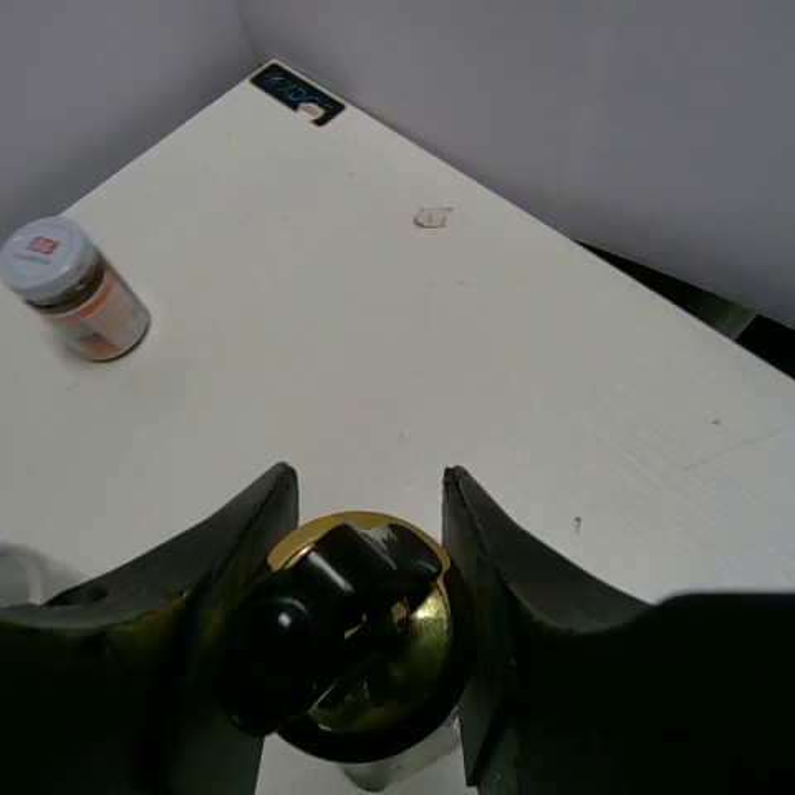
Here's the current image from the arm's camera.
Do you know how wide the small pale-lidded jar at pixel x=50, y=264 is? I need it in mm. 56 millimetres
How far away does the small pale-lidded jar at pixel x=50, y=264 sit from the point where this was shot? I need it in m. 0.417 metres
